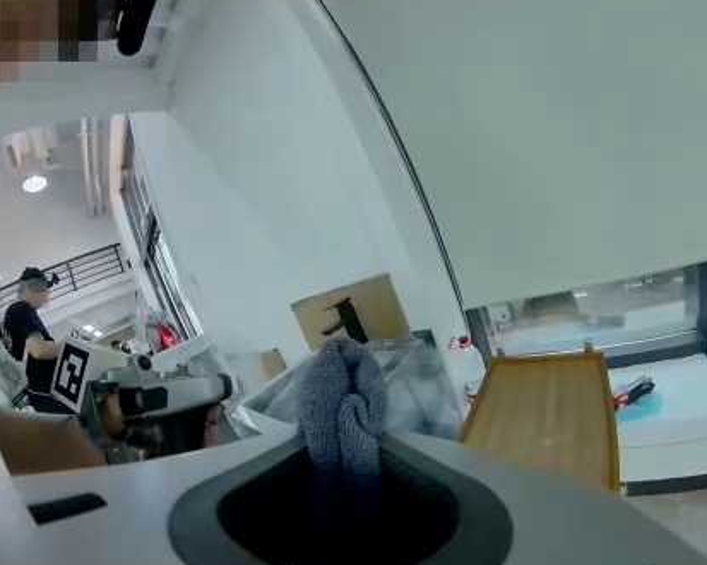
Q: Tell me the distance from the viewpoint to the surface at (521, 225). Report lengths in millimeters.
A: 729
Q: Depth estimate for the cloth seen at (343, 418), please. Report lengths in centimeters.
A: 8.2
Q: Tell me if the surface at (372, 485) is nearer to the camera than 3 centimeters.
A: no
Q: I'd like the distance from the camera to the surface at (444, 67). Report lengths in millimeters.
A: 701
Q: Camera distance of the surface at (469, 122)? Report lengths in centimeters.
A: 72.3
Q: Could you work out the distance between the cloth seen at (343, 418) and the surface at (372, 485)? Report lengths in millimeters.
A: 27
